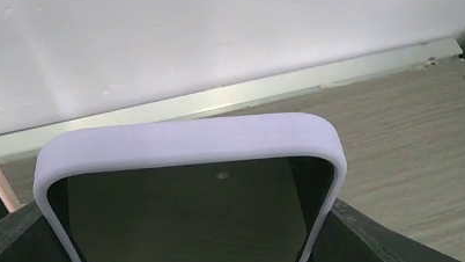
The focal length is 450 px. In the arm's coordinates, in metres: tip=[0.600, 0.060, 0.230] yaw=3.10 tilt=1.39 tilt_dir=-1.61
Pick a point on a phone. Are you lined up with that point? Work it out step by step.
Phone: at (193, 242)
Where the gripper would land if lowered vertically: (192, 203)
Error right in the picture ~ 0.001 m
Error up in the picture ~ -0.017 m
Picture right, in the arm's axes = (cos(yaw), sin(yaw)) = (cos(3.10), sin(3.10)) = (-0.999, 0.042)
Picture up, in the arm's axes = (-sin(yaw), cos(yaw)) = (-0.042, -0.999)
Move = error right * picture right + error up * picture up = 0.001 * (-0.999, 0.042) + (-0.017) * (-0.042, -0.999) = (0.000, 0.017) m
New position = tip + move = (0.600, 0.060) + (0.000, 0.017) = (0.600, 0.077) m
Length of the move = sqrt(0.000**2 + 0.017**2) = 0.017 m
Lined up (within 0.02 m)? 0.017 < 0.02, so yes
